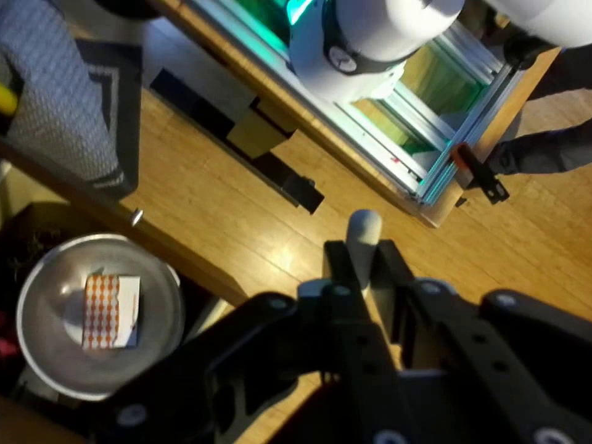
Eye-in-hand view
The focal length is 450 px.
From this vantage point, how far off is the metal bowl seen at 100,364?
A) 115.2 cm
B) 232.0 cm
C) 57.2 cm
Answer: C
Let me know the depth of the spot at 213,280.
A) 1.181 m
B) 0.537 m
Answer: B
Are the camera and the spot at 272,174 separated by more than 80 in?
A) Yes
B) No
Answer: B
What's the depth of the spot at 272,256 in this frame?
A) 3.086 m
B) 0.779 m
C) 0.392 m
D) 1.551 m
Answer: D
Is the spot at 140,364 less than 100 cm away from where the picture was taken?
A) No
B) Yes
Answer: B
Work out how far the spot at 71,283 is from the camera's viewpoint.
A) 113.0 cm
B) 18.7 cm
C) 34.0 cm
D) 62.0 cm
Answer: D
